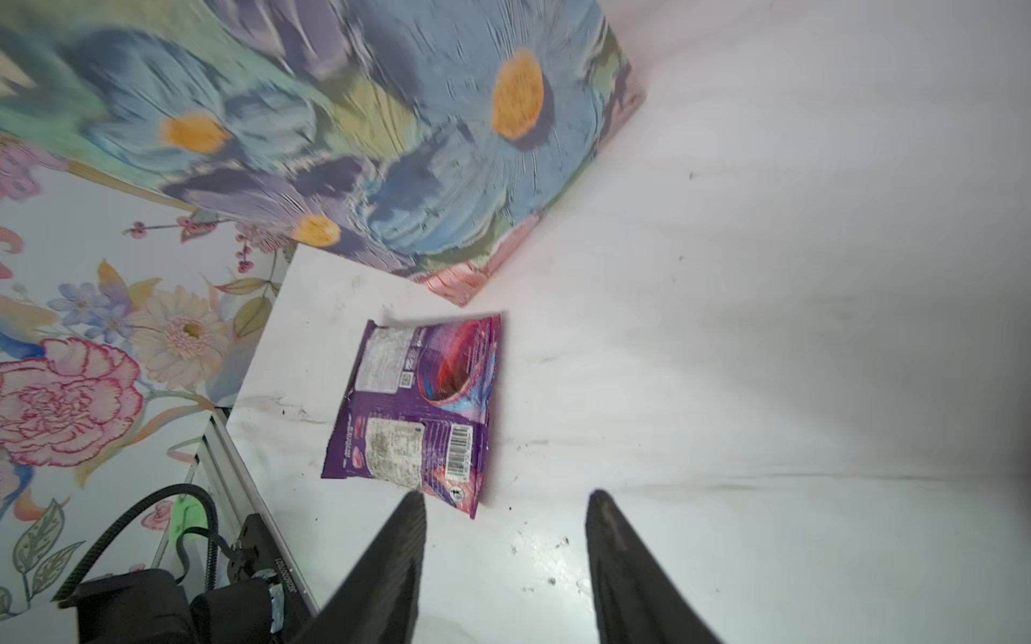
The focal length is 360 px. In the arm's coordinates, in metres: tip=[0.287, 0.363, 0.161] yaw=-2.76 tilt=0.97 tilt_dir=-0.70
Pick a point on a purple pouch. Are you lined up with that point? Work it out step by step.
Purple pouch: at (409, 432)
Spot straight below the gripper: (638, 473)
Offset right in the picture ~ -0.160 m
Offset up in the picture ~ 0.023 m
Picture right, in the arm's axes = (cos(yaw), sin(yaw)) = (cos(-2.76), sin(-2.76)) = (-0.928, -0.372)
Picture up, in the arm's axes = (-sin(yaw), cos(yaw)) = (0.372, -0.928)
Move = offset right * picture right + offset up * picture up = -0.160 * (-0.928, -0.372) + 0.023 * (0.372, -0.928) = (0.157, 0.038) m
New position = tip + move = (0.287, 0.363) + (0.157, 0.038) = (0.444, 0.401) m
Distance to move = sqrt(0.157**2 + 0.038**2) = 0.162 m
Lined up (within 0.02 m)? 0.162 >= 0.02, so no
